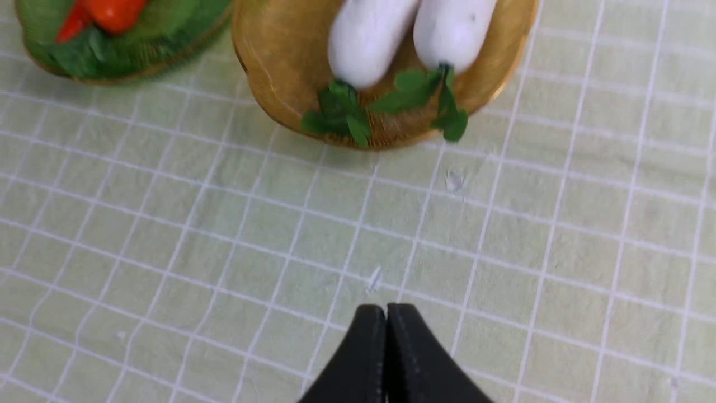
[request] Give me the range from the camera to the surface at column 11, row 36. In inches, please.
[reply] The depth is 21.2 inches.
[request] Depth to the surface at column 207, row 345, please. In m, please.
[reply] The surface at column 207, row 345 sits about 0.399 metres away.
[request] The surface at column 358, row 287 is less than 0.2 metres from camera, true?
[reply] no
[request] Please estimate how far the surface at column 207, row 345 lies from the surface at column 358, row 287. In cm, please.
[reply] Just about 12.7 centimetres.
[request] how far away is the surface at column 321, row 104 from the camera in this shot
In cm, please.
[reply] About 42.7 centimetres from the camera.
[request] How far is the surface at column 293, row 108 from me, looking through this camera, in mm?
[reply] Estimated at 432 millimetres.
